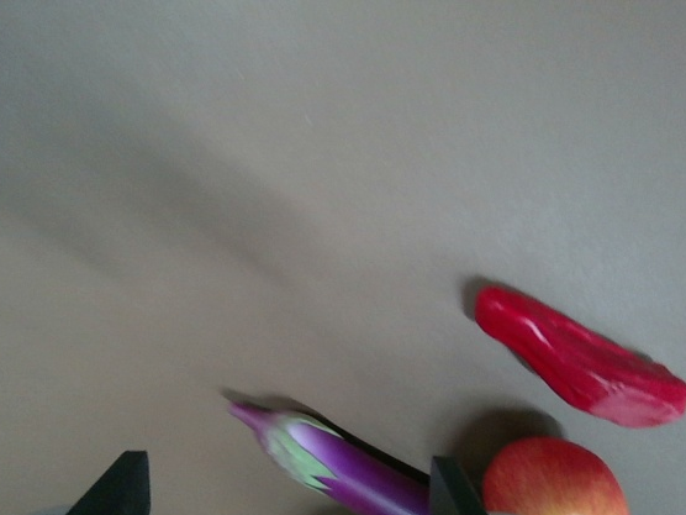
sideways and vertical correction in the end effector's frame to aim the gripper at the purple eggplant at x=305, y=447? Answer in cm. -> Shift 0.1 cm to the right and 3.6 cm down.
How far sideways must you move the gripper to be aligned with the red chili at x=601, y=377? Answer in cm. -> Looks like 16.3 cm to the right.
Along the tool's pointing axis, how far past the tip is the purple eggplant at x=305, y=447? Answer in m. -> Looks like 0.121 m.
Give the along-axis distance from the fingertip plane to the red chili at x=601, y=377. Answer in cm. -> I'd say 9.6 cm.
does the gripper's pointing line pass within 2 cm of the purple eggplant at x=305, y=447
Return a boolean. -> false
